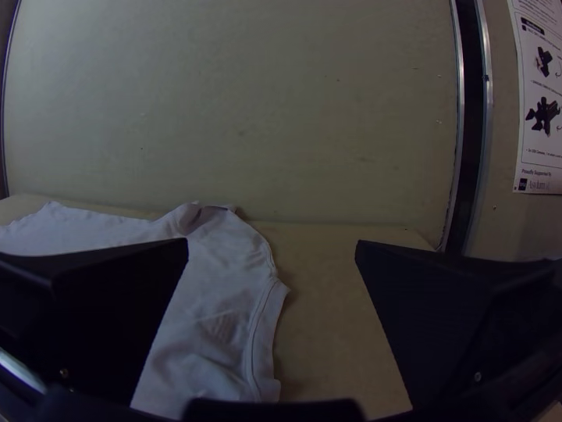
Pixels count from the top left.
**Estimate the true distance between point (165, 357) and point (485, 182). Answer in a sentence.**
From point (165, 357) to point (485, 182) it is 70.6 cm.

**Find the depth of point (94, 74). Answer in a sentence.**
Seen from the camera, point (94, 74) lies at a depth of 51.2 cm.

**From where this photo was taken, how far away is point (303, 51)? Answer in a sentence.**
The range from the camera to point (303, 51) is 47.8 cm.

